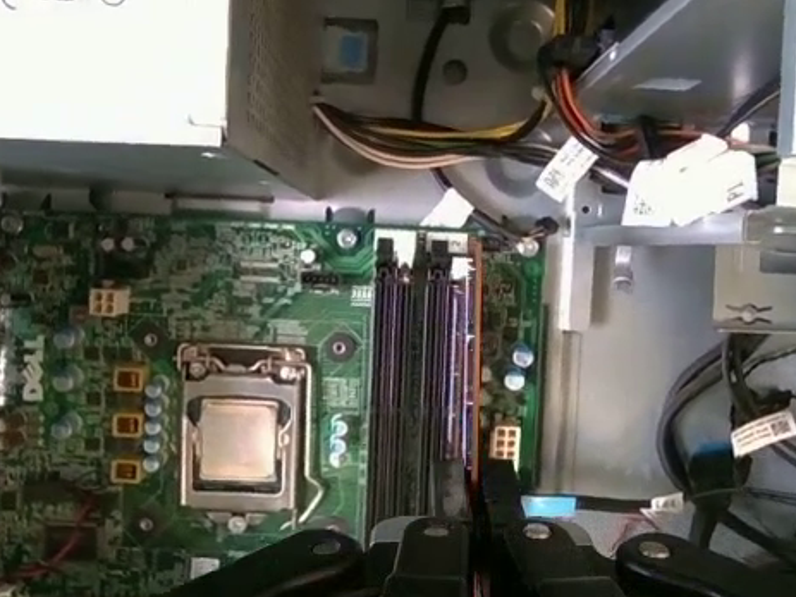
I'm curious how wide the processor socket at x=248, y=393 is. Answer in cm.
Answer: Around 4.9 cm
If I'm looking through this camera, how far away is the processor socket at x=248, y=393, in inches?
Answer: Around 10.5 in
